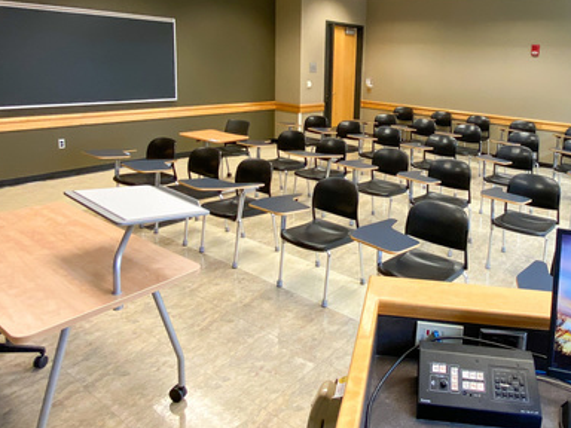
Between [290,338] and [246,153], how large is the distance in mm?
3855

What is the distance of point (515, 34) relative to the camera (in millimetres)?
7828

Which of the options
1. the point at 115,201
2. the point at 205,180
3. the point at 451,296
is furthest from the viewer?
the point at 205,180

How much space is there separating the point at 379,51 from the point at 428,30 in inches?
47.8

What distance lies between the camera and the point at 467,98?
28.6 feet

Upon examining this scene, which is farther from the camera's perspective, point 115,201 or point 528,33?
point 528,33

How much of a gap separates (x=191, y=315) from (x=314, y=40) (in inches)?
267

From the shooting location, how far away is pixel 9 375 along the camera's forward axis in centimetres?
301

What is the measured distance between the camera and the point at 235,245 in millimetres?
4402

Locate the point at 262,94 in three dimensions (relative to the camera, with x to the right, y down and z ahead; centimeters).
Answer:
(-36, -225, 922)

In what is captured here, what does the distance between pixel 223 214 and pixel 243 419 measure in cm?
199

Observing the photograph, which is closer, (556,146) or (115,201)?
(115,201)

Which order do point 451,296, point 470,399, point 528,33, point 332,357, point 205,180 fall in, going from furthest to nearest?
point 528,33 > point 205,180 > point 332,357 > point 451,296 > point 470,399

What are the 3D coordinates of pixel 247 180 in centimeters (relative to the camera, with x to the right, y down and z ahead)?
(-30, -31, 454)

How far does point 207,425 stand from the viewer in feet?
8.14

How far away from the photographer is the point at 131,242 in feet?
9.05

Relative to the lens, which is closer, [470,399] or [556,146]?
[470,399]

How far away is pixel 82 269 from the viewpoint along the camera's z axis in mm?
2441

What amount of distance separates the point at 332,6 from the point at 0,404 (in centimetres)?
832

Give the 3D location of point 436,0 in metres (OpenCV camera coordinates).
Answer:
(2.90, -4.11, 8.76)

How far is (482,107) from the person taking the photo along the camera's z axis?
8555 millimetres

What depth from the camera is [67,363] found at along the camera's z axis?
3072 millimetres

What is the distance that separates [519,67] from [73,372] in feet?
26.1
